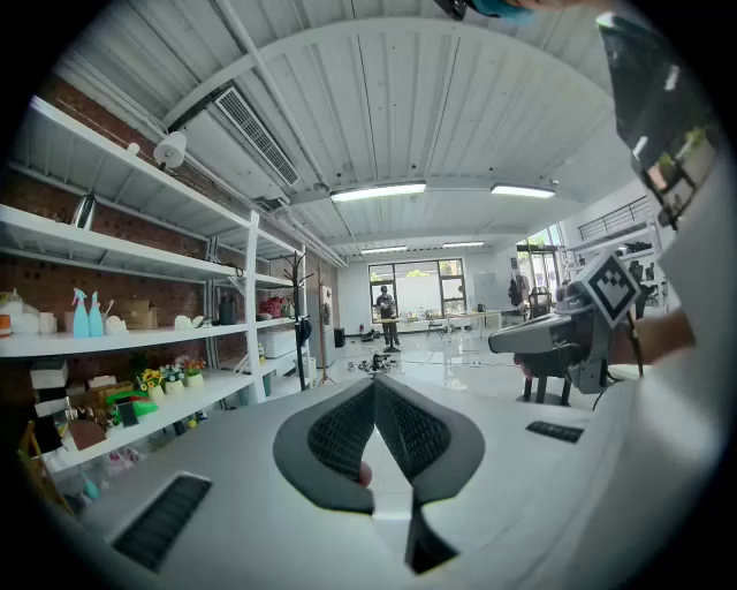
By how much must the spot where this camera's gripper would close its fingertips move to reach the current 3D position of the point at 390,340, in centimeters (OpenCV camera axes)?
(47.5, 99.6, 384.2)

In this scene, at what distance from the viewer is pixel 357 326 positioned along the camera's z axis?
5.35m

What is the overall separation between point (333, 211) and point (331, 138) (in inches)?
60.72

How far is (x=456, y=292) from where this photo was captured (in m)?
5.21

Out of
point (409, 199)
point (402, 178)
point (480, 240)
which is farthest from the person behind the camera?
point (480, 240)

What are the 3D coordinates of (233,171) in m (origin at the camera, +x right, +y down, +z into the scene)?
(-1.384, -1.261, 1.247)

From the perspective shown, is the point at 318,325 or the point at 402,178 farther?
the point at 318,325

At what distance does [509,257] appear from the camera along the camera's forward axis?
506.8cm

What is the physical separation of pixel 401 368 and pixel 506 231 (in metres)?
4.36

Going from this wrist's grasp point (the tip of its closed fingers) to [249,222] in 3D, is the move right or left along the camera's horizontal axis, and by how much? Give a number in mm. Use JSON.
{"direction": "left", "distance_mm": 1021}

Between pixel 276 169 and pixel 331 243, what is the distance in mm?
2729

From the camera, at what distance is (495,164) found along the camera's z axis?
5.591 feet

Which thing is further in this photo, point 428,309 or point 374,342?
point 428,309

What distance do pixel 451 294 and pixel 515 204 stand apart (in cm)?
314.8

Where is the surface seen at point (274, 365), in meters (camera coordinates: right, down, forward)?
(-0.916, 0.674, 1.471)

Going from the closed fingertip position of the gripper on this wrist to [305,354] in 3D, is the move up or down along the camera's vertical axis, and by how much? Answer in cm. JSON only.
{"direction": "down", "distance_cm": 73.2}

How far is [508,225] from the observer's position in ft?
11.99

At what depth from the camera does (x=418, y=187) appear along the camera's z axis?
1846 mm

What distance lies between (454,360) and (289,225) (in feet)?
11.98

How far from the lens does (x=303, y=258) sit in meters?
2.23

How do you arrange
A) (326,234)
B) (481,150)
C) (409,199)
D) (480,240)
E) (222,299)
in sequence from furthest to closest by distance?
(480,240)
(326,234)
(409,199)
(481,150)
(222,299)

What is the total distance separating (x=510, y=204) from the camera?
106.45 inches

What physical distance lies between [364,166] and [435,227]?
2.63m

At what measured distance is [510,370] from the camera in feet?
6.61

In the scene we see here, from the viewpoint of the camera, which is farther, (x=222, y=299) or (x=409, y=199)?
(x=409, y=199)

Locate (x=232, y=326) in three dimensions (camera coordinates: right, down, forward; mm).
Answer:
(-981, 221, 1030)

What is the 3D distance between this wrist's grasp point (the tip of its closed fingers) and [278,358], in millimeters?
1913
